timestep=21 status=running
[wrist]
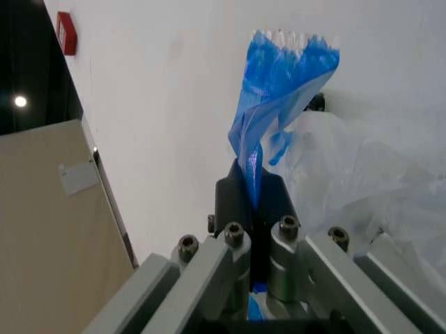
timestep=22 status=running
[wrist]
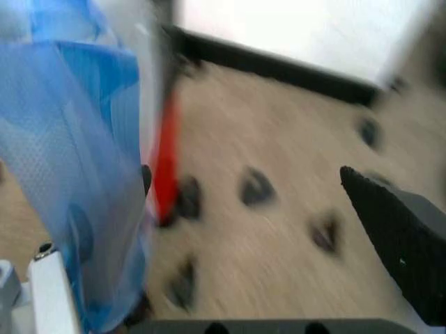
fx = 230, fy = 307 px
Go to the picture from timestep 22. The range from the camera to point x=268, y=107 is 51 cm.
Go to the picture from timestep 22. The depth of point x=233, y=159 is 44 cm.
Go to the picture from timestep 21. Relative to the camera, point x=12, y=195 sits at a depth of 175 cm.
